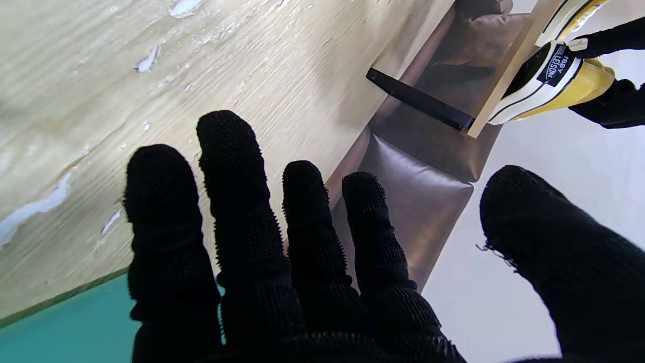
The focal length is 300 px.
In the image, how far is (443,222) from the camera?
489 mm

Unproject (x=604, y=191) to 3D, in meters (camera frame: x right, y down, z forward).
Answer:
(0.433, 0.015, 0.447)

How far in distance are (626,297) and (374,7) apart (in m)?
0.34

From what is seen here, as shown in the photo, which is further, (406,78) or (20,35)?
(406,78)

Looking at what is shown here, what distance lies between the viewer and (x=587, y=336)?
0.175ft

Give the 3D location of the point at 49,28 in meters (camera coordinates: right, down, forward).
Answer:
(-0.089, -0.050, 0.094)

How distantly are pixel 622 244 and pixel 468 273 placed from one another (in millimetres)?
458

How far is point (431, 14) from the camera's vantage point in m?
0.57

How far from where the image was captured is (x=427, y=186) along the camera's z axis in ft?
1.67

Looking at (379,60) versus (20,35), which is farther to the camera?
(379,60)

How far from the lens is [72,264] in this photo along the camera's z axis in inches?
5.90

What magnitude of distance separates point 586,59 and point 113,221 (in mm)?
404

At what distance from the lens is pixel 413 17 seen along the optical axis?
18.60 inches

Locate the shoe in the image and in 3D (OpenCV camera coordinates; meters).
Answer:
(555, 69), at (0.226, -0.109, 0.284)

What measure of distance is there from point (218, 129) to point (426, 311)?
0.08m

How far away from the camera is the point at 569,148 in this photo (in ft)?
1.57

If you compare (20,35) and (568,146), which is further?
(568,146)

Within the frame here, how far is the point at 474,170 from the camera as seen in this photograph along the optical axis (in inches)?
19.65
